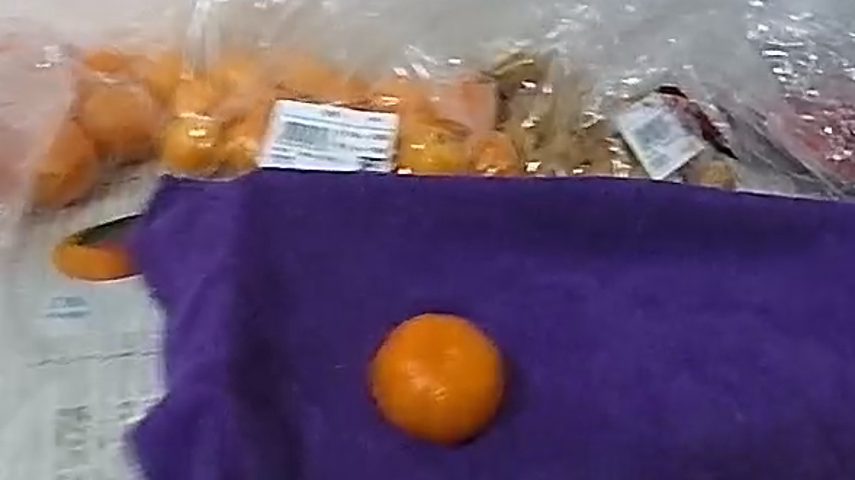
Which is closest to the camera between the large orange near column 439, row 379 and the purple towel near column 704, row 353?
the large orange
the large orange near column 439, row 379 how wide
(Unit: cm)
approximately 4.3cm
